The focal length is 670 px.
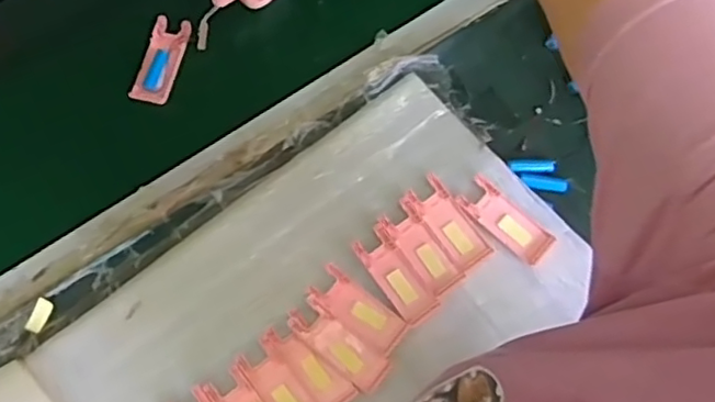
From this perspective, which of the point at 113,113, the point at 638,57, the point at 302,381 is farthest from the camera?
the point at 113,113

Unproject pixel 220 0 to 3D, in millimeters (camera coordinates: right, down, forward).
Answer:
(-152, -223, 744)

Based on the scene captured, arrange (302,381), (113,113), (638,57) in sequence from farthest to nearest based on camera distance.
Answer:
(113,113) > (302,381) > (638,57)

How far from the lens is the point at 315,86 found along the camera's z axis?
2.406 feet

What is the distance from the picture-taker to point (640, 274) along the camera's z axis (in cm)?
30.9

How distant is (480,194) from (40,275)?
1.518ft

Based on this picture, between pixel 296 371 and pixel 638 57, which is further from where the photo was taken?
pixel 296 371

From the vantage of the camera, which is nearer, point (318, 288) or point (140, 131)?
point (318, 288)

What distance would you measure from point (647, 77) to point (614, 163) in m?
0.05

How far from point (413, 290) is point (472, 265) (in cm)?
6.6

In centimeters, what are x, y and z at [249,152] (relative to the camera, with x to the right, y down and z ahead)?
(-11.7, -5.3, 72.1)

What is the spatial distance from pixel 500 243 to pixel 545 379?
37.3 centimetres

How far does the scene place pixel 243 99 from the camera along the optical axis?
79.1cm

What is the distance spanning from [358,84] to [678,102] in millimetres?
498

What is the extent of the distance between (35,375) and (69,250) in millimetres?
125

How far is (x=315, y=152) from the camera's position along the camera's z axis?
0.71m

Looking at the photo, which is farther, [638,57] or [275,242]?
[275,242]

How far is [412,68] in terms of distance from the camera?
28.94 inches

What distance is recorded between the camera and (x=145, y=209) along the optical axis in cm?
69.0

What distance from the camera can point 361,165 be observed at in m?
0.70

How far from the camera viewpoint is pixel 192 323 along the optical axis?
0.66 m

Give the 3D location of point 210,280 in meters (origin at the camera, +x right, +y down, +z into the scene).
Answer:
(-0.149, 0.080, 0.675)

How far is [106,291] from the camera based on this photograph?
0.69m
